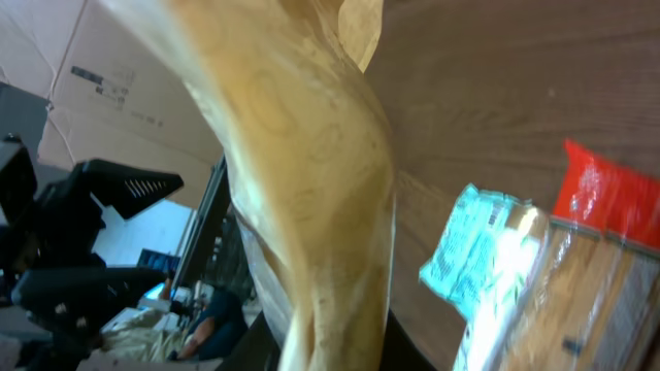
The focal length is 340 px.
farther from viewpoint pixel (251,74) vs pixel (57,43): pixel (57,43)
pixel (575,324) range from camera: 22.7 cm
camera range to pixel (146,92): 95.8 cm
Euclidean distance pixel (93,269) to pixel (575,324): 33.0 cm
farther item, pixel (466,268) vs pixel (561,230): pixel (466,268)
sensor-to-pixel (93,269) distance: 22.4 cm
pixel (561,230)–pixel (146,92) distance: 103.7 cm
